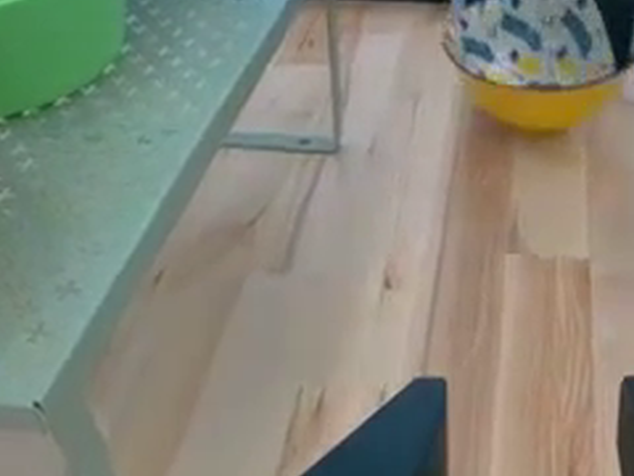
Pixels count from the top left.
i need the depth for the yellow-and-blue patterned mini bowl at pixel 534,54 535 millimetres
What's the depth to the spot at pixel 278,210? 491 millimetres
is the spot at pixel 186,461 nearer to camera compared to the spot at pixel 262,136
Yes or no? yes
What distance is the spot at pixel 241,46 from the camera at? 349 millimetres
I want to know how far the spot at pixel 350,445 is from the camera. 84 millimetres
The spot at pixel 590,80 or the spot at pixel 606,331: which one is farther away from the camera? the spot at pixel 590,80
